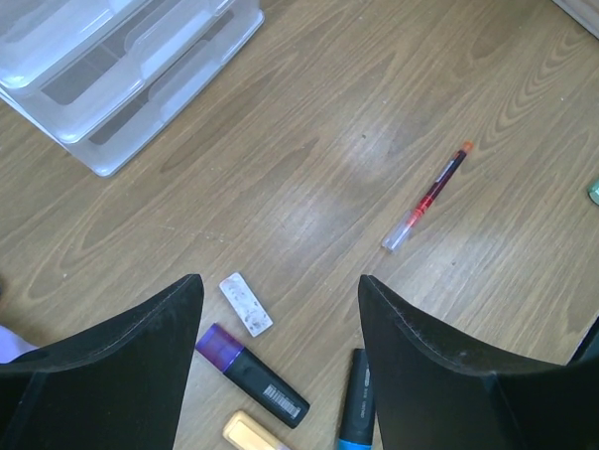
How far is the small white eraser at column 246, row 303 from me, looking through this camera?
Options: 32.6 centimetres | 54.3 centimetres | 150.7 centimetres | 90.4 centimetres
Answer: 32.6 centimetres
Could you estimate how far the blue-tipped marker at column 353, row 414 is from the camera?
Options: 66.6 centimetres | 31.0 centimetres
Answer: 31.0 centimetres
Between the small white eraser at column 246, row 303 and the blue-tipped marker at column 353, row 414, how far is it?
Options: 6.6 centimetres | 3.5 centimetres | 1.8 centimetres | 12.5 centimetres
Answer: 12.5 centimetres
